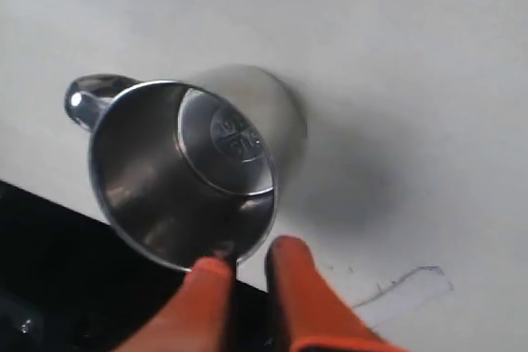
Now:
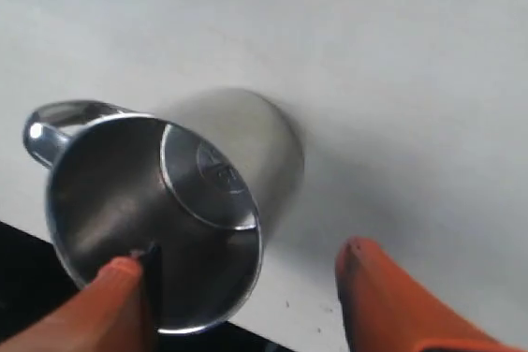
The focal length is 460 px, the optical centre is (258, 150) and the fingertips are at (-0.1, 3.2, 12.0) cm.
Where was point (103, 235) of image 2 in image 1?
[132, 193]
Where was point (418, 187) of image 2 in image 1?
[407, 155]
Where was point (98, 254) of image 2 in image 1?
[130, 209]
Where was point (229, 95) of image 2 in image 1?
[240, 69]
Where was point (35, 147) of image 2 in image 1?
[75, 113]
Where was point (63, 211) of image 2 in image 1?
[102, 169]
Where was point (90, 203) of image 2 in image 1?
[122, 164]
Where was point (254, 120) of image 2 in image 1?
[265, 93]
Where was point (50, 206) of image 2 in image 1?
[90, 165]
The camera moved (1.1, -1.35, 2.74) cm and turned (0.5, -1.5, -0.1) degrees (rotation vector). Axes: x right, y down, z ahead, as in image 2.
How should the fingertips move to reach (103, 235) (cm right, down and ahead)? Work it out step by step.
In image 1: (132, 193)
Lens distortion: small
Corrected for the turn = (132, 193) rotated by (-0.5, 1.5, 0.1) degrees = (145, 197)
Shift in x = 145 − 103 = 42 px
Pixels from centre = 145 − 258 = -113 px
Depth = (focal length × move right − pixels from centre × move ahead) / shift = (460 × 1.1 − (-113) × 2.74) / 42 = (506 − (-309.62)) / 42 = 815.62 / 42 = 19.4 cm
Right of the camera = (x − centre x) × depth / focal length = (103 − 258) × 19.4 / 460 = -6.5 cm
Down from the camera = (y − centre y) × depth / focal length = (235 − 150) × 19.4 / 460 = 3.6 cm
From the fingertips = (right, down, depth) − fingertips = (-6.5, 3.6, 19.4) − (-0.1, 3.2, 12.0) = (-6.4, 0.4, 7.4) cm
Would the fingertips close on that exact spot? no
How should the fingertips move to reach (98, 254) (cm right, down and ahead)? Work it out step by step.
In image 1: (130, 209)
Lens distortion: small
Corrected for the turn = (130, 209) rotated by (-0.5, 1.5, 0.1) degrees = (143, 212)
Shift in x = 143 − 98 = 45 px
Pixels from centre = 143 − 258 = -115 px
Depth = (focal length × move right − pixels from centre × move ahead) / shift = (460 × 1.1 − (-115) × 2.74) / 45 = (506 − (-315.1)) / 45 = 821.1 / 45 = 18.2 cm
Right of the camera ≈ -6.2 cm
Down from the camera ≈ 4.0 cm
From the fingertips = (right, down, depth) − fingertips = (-6.2, 4.0, 18.2) − (-0.1, 3.2, 12.0) = (-6.1, 0.8, 6.2) cm
Would the fingertips close on that exact spot? no
